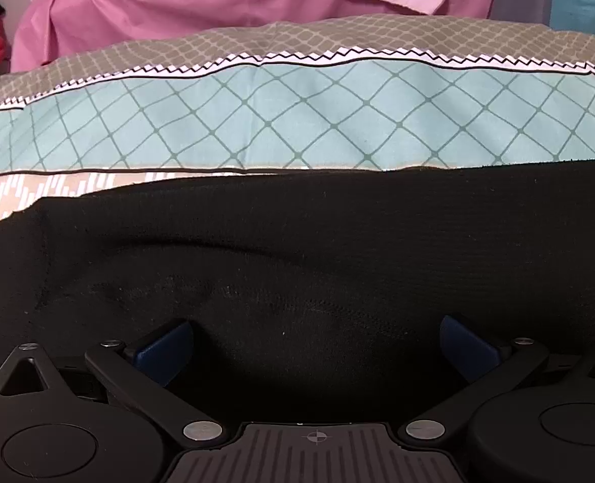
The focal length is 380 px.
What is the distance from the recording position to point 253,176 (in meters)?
0.166

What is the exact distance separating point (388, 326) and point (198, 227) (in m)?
0.088

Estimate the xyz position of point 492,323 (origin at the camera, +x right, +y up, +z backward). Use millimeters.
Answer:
(75, -32, -130)

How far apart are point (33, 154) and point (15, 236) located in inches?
3.26

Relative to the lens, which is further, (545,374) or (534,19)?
(534,19)

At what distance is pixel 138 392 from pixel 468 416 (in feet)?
0.229

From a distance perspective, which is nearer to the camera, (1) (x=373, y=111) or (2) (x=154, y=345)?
(2) (x=154, y=345)

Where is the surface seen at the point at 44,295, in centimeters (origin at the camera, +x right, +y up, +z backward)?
(-13.0, -2.9, -16.2)

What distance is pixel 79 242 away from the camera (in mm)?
162

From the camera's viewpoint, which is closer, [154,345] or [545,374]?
[545,374]

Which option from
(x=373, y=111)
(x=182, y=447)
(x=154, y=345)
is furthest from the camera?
(x=373, y=111)

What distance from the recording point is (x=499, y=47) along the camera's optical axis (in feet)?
0.688

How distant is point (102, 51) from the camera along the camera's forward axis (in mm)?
289

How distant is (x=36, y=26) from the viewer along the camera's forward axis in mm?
620

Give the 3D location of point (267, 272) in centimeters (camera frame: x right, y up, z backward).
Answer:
(-1.2, -1.2, -15.1)

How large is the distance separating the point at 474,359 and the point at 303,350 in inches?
2.48

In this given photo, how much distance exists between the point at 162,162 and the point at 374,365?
15.3cm

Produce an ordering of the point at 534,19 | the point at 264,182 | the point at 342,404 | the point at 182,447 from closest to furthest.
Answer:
the point at 182,447 → the point at 342,404 → the point at 264,182 → the point at 534,19

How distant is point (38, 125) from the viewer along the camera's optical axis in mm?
231

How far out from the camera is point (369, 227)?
0.486 ft

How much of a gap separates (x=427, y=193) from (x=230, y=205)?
8.3cm

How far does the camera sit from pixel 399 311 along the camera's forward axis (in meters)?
0.139

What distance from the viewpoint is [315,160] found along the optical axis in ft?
0.617
